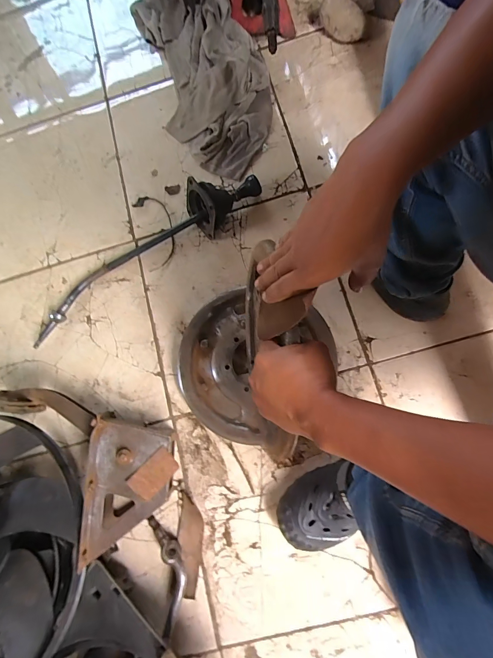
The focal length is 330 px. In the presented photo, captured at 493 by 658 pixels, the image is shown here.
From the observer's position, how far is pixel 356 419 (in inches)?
10.24

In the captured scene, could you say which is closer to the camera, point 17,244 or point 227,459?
point 227,459

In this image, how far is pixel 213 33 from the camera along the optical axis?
73.1 cm

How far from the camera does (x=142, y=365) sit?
66.8 cm

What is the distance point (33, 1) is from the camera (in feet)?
2.82

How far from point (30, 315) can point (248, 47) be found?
773 mm

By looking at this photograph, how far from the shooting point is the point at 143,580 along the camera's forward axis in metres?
0.59

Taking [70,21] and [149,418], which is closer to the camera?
[149,418]

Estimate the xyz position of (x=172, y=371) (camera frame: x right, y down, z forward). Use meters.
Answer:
(-0.152, 0.087, 0.664)

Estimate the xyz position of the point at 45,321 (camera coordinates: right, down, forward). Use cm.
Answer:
(-43.0, -1.7, 69.6)

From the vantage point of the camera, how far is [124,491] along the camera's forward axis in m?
0.56

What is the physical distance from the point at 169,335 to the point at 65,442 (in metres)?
0.29

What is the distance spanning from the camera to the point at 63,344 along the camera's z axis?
68.6 centimetres

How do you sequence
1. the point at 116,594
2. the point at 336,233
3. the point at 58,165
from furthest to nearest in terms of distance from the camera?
the point at 58,165 > the point at 116,594 > the point at 336,233

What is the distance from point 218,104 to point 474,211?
0.60 m

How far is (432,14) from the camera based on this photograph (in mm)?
277

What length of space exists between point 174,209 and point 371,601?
837mm

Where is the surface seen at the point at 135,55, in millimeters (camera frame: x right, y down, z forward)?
(-272, -669, 796)

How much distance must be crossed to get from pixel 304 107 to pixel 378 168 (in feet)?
2.06

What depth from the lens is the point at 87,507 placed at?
543 mm

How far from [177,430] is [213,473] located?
0.11 meters

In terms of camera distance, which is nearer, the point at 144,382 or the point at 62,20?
the point at 144,382

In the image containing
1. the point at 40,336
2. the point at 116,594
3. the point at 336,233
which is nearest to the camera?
the point at 336,233
